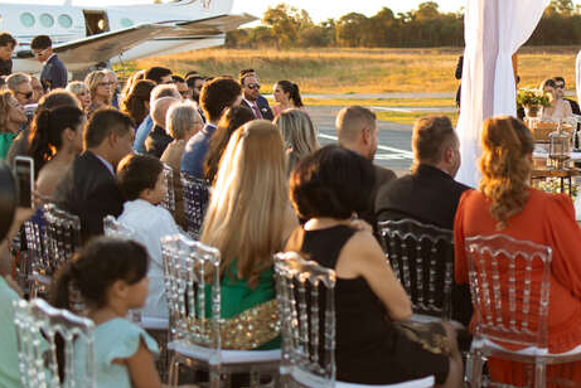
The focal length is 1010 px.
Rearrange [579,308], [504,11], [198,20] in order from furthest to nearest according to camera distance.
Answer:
[198,20] → [504,11] → [579,308]

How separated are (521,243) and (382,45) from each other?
4788 cm

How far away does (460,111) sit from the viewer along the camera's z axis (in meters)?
8.40

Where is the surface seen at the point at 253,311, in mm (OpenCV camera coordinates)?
(-144, 484, 4294)

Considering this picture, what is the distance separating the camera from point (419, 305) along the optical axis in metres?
4.78

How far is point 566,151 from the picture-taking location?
1055 cm

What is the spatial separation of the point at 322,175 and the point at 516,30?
4829mm

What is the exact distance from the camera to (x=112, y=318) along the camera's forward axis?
3.25 metres

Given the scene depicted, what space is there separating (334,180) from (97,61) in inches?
1146

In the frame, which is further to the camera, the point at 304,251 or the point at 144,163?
the point at 144,163

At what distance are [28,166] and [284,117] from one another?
3449 millimetres

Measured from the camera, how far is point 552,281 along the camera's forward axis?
14.3ft

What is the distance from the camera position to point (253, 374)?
4.72 m

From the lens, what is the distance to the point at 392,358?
3.83m

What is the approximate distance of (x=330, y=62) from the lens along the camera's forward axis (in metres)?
49.5

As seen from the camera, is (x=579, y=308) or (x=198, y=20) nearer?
(x=579, y=308)

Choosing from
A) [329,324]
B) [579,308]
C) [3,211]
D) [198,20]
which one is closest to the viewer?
[3,211]

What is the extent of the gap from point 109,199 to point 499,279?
1920 millimetres

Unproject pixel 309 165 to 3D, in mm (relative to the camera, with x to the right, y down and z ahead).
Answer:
(74, -109, 3901)

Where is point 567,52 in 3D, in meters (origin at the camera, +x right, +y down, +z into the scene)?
(11.53, -5.90, 41.07)

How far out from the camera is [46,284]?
532 cm

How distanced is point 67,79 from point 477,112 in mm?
7658

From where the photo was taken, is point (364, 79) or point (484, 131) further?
point (364, 79)
